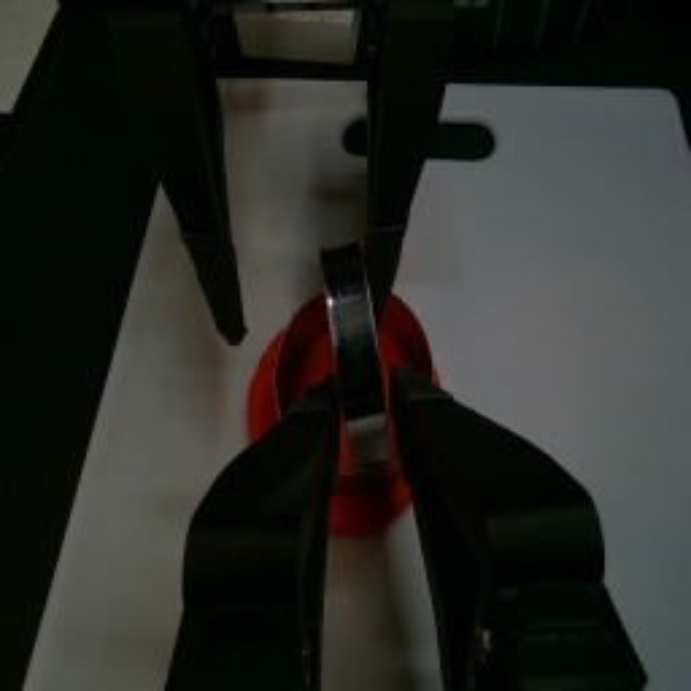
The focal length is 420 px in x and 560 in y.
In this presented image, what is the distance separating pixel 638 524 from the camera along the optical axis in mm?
163

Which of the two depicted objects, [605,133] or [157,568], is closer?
[157,568]

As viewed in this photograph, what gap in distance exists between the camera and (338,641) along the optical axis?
0.514 feet

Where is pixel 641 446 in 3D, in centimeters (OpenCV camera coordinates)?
(12.4, 3.1, 17.4)

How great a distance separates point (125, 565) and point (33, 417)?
74mm

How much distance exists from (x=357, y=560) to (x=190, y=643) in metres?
0.11

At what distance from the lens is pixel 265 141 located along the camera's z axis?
0.808 ft

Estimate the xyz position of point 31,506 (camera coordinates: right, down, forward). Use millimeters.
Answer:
(-134, 52, 180)

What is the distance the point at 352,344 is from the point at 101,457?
0.442 ft

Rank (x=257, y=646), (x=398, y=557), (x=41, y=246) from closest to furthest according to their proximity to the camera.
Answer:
(x=257, y=646) → (x=398, y=557) → (x=41, y=246)

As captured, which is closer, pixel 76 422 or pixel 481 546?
pixel 481 546

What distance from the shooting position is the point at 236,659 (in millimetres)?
65

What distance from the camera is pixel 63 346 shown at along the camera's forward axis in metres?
0.21

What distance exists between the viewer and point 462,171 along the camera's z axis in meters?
0.23

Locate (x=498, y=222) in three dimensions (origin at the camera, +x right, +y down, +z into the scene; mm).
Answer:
(80, -48, 218)

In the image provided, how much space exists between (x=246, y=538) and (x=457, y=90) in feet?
0.80

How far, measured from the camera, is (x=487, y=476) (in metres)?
0.08

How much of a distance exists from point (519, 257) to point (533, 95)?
0.09m

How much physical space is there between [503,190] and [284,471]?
0.19m

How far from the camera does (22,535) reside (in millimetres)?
176

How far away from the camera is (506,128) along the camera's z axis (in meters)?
0.24

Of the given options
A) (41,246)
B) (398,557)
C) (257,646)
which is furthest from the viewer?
(41,246)

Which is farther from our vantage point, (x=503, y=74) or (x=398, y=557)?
(x=503, y=74)
